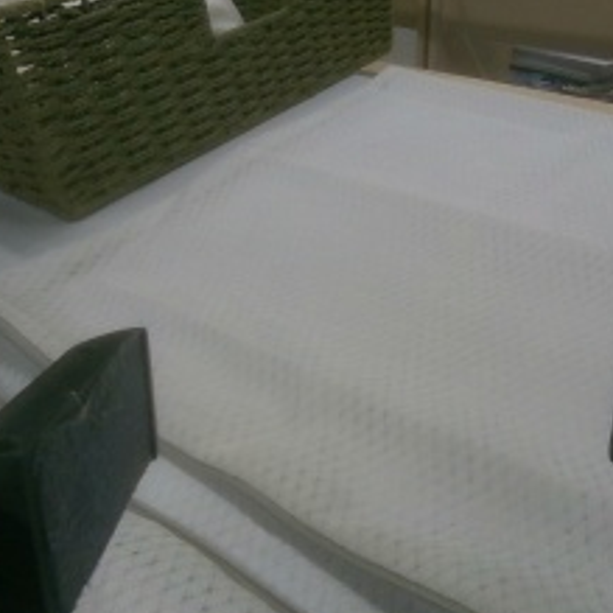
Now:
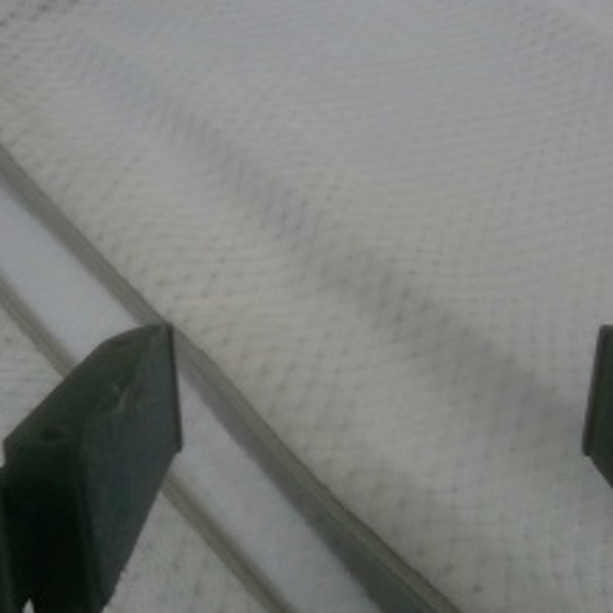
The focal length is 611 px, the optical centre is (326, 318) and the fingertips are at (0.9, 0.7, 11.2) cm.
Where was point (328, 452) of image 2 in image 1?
[339, 522]
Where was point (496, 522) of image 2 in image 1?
[508, 559]
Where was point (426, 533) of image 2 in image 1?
[440, 567]
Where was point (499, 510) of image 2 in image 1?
[510, 552]
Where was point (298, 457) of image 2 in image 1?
[319, 532]
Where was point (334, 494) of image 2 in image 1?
[352, 551]
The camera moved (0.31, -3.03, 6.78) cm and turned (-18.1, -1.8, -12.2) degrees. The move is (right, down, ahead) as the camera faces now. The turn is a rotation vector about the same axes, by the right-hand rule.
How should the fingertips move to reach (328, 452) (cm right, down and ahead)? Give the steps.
Match in image 1: (339, 522)
Lens distortion: small
Without the rotation = (339, 522) rotated by (18.1, 1.8, 12.2) degrees = (336, 324)
Shift in y = 324 - 452 = -128 px
Pixels from centre = 324 - 318 = 6 px
Depth = (focal length * move down - pixels from centre * move ahead) / shift = (611 * (-3.03) - 6 * 6.78) / (-128) = (-1851.33 - 40.68) / (-128) = -1892.01 / (-128) = 14.8 cm
Right of the camera = (x - centre x) * depth / focal length = (328 - 326) * 14.8 / 611 = 0.0 cm
Down from the camera = (y - centre y) * depth / focal length = (452 - 318) * 14.8 / 611 = 3.2 cm
Offset = (right, down, depth) - fingertips = (0.0, 3.2, 14.8) - (0.9, 0.7, 11.2) = (-0.9, 2.5, 3.6) cm
Between the fingers? no
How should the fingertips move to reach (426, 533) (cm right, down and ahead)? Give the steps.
Match in image 1: (440, 567)
Lens distortion: small
Without the rotation = (440, 567) rotated by (18.1, 1.8, 12.2) degrees = (419, 382)
Shift in y = 382 - 533 = -151 px
Pixels from centre = 382 - 318 = 64 px
Depth = (focal length * move down - pixels from centre * move ahead) / shift = (611 * (-3.03) - 64 * 6.78) / (-151) = (-1851.33 - 433.92) / (-151) = -2285.25 / (-151) = 15.1 cm
Right of the camera = (x - centre x) * depth / focal length = (426 - 326) * 15.1 / 611 = 2.5 cm
Down from the camera = (y - centre y) * depth / focal length = (533 - 318) * 15.1 / 611 = 5.3 cm
Offset = (right, down, depth) - fingertips = (2.5, 5.3, 15.1) - (0.9, 0.7, 11.2) = (1.6, 4.6, 3.9) cm
Between the fingers? no
